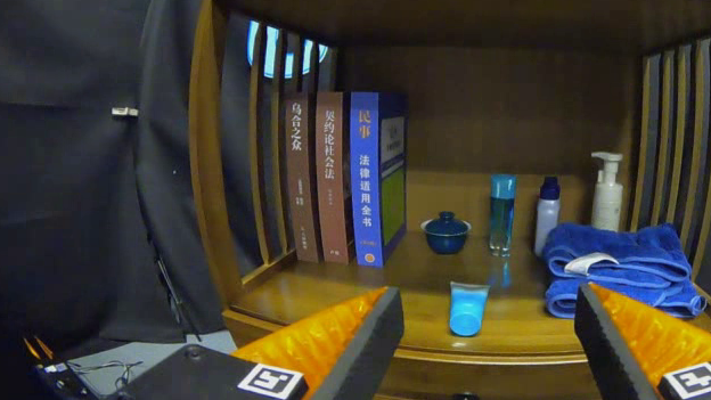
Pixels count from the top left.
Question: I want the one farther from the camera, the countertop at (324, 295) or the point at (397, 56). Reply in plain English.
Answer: From the camera's viewpoint, the farther of the countertop at (324, 295) and the point at (397, 56) is the point at (397, 56).

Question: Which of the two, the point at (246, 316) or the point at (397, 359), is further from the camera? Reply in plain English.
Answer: Looking at the point at (246, 316) and the point at (397, 359), the one further back is the point at (246, 316).

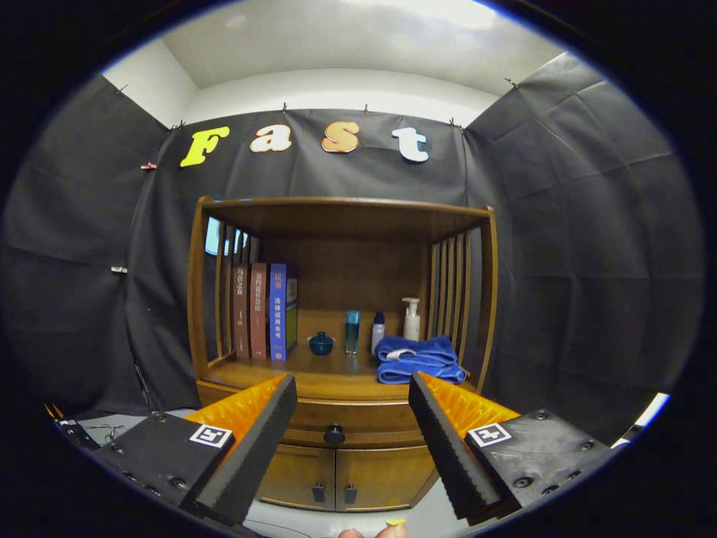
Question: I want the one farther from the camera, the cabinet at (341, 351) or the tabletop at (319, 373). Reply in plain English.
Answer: From the camera's viewpoint, the farther of the cabinet at (341, 351) and the tabletop at (319, 373) is the cabinet.

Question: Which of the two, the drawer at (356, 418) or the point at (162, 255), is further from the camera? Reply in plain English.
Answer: Looking at the drawer at (356, 418) and the point at (162, 255), the one further back is the point at (162, 255).

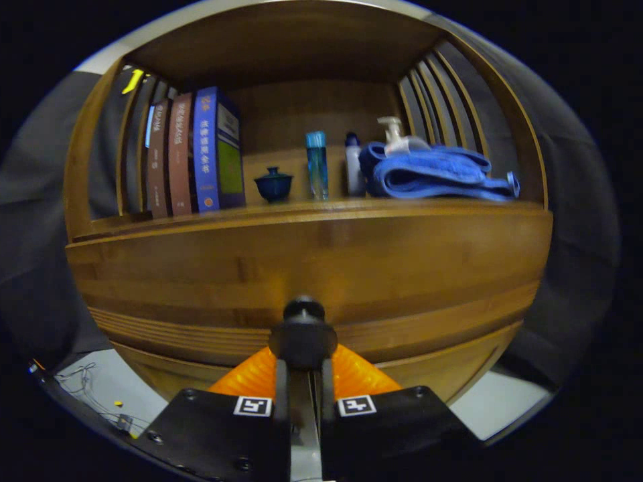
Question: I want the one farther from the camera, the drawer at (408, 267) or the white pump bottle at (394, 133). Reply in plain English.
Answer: From the camera's viewpoint, the farther of the drawer at (408, 267) and the white pump bottle at (394, 133) is the white pump bottle.

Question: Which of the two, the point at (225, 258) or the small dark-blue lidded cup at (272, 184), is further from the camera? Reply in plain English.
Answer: Looking at the point at (225, 258) and the small dark-blue lidded cup at (272, 184), the one further back is the small dark-blue lidded cup at (272, 184).

